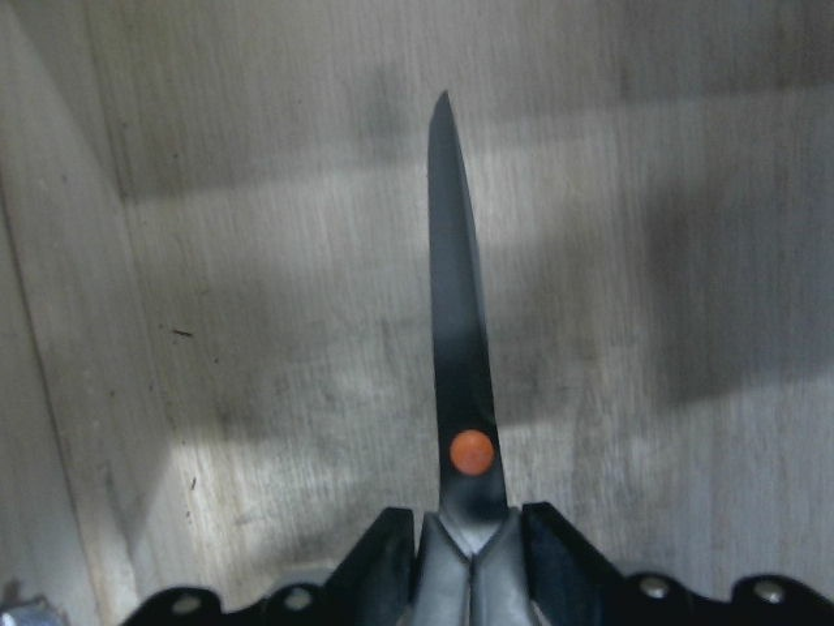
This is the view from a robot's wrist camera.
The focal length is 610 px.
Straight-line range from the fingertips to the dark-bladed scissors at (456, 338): 58mm.
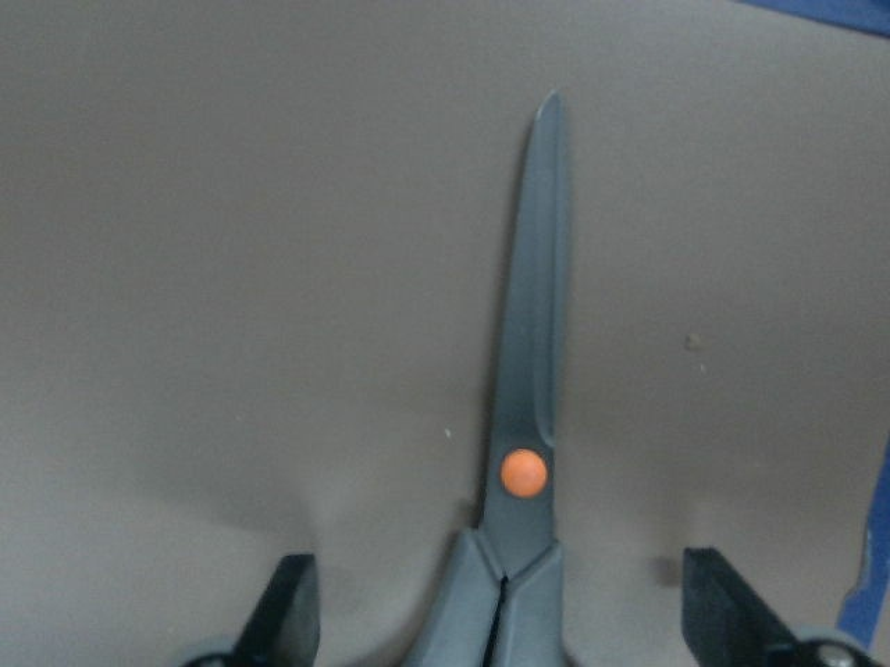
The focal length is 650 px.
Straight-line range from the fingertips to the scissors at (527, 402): 47mm.
